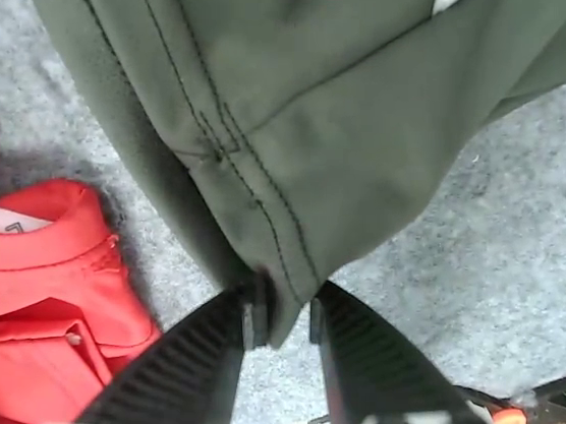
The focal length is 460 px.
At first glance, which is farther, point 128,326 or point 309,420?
point 309,420

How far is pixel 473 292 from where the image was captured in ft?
0.686

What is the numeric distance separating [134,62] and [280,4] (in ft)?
0.138

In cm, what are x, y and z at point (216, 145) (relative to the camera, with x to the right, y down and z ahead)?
(-2.0, -1.9, 13.6)

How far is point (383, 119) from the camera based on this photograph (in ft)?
0.447

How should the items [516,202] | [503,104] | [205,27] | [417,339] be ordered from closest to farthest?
1. [205,27]
2. [503,104]
3. [516,202]
4. [417,339]

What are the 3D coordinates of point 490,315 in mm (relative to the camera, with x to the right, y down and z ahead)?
(99, 50, 219)

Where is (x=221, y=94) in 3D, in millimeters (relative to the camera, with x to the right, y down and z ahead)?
(-18, -34, 132)

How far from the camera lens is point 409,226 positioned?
7.23 inches

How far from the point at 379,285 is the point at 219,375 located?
0.395 feet

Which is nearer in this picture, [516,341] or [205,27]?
[205,27]

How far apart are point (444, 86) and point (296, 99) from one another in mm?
43

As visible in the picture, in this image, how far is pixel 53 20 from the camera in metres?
0.121

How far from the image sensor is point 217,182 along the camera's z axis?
0.455 ft

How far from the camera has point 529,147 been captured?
0.553ft

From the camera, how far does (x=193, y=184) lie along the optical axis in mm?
144

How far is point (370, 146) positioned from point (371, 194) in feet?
0.048

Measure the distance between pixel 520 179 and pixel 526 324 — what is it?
0.089 meters

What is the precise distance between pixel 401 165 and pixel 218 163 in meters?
0.055

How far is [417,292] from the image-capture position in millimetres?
206

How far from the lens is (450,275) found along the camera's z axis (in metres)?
0.201

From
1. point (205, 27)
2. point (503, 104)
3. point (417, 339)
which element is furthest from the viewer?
point (417, 339)

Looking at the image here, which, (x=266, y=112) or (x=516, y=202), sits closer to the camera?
(x=266, y=112)
